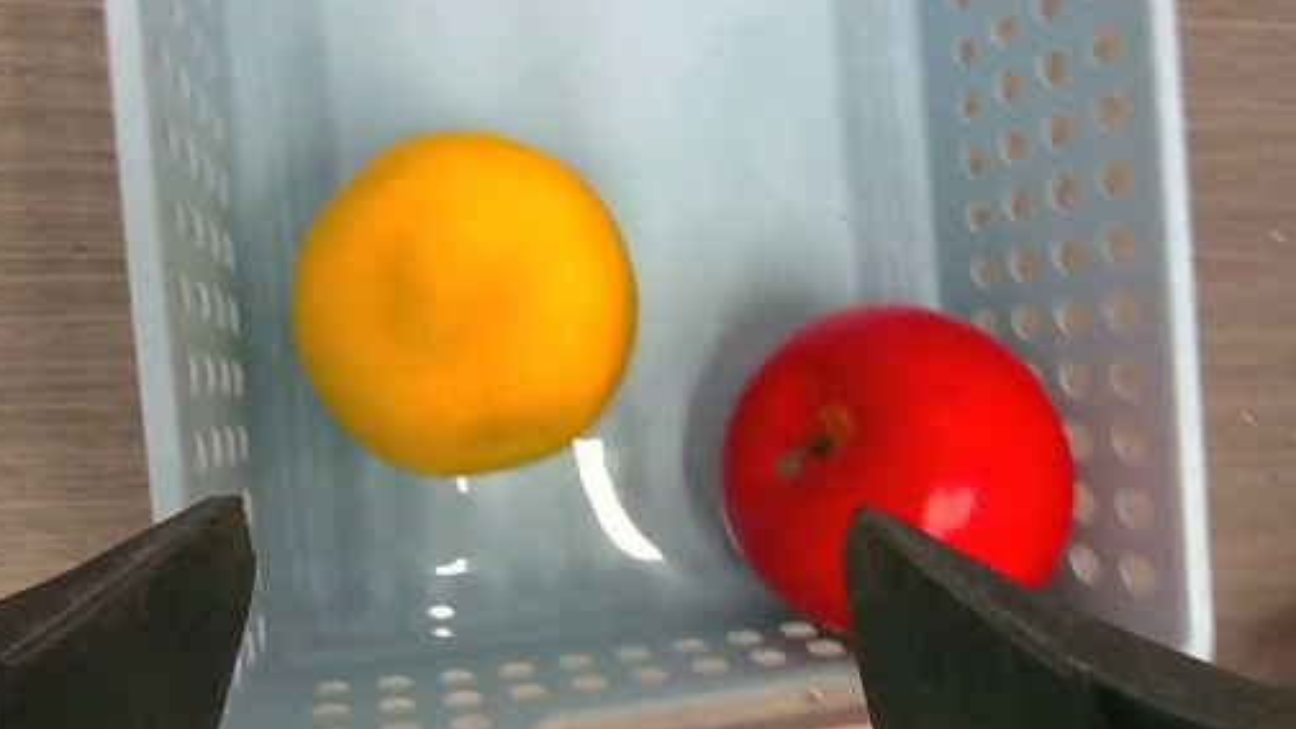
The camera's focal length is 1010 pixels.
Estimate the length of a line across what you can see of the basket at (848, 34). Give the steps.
Physical size ≈ 20.9 cm
Edge pixels: (138, 332), (1190, 251)
Size in pixels = √((1190 − 138)² + (332 − 251)²) = 1055 px
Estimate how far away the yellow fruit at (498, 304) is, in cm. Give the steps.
Physical size ≈ 7.2 cm
Edge pixels: (293, 304), (635, 304)
Size in pixels = 635 − 293 = 342 px
Distance = focal length × physical size ÷ size in pixels = 1010 × 7.2 ÷ 342 = 21.3 cm
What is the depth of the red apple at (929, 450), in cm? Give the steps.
Physical size ≈ 7.7 cm
Edge pixels: (724, 500), (1058, 420)
Size in pixels = √((1058 − 724)² + (500 − 420)²) = 343 px
Distance = focal length × physical size ÷ size in pixels = 1010 × 7.7 ÷ 343 = 22.7 cm
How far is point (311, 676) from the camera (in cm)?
24.3
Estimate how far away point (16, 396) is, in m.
0.245
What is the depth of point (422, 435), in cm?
20.9
